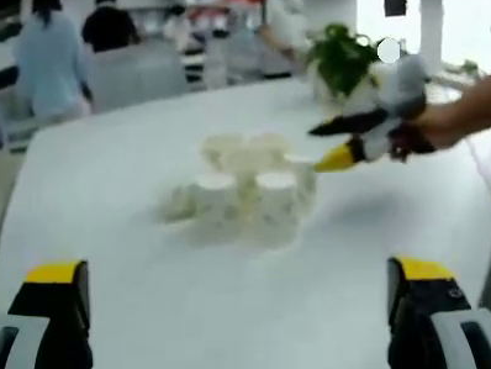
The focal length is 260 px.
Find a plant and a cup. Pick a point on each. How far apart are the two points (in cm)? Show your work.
Plant: pixel (343, 57), depth: about 75.6 cm
Cup: pixel (276, 191), depth: about 29.3 cm
Difference across the image: about 46.9 cm
Depth difference = 75.6 - 29.3 = 46.3 cm
Distance = sqrt(difference across the image^2 + depth difference^2) = sqrt(46.9^2 + 46.3^2) = 65.9 cm
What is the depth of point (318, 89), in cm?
94.6
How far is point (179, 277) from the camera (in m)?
0.28
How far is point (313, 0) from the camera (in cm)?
556.0
